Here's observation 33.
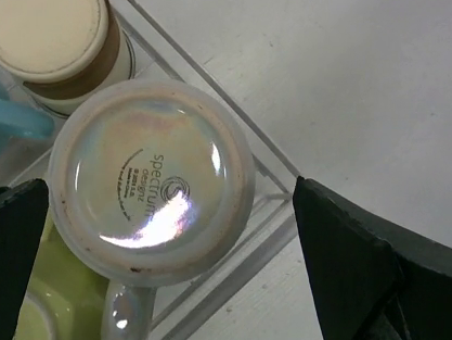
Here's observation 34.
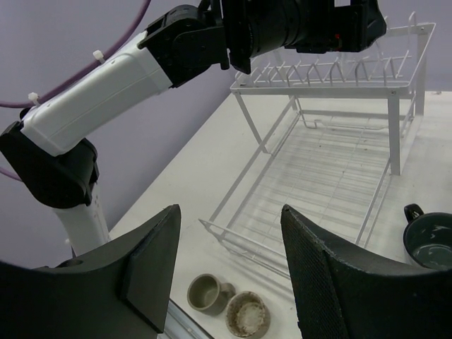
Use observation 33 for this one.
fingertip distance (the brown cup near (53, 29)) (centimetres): 12
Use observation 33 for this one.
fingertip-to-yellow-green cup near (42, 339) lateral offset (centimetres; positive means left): +5
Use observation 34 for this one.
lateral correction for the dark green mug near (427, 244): right
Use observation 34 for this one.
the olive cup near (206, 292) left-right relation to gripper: left
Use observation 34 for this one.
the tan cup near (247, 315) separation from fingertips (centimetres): 41
